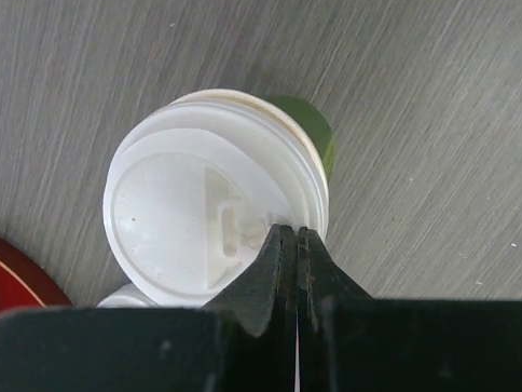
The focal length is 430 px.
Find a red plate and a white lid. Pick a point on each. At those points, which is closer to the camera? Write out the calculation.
Red plate: pixel (0, 280), depth ≈ 36.6 cm
White lid: pixel (207, 175), depth ≈ 14.8 cm
Comparison: 14.8 < 36.6
Answer: white lid
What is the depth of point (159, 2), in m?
0.273
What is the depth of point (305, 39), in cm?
26.1
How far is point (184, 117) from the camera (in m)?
0.148
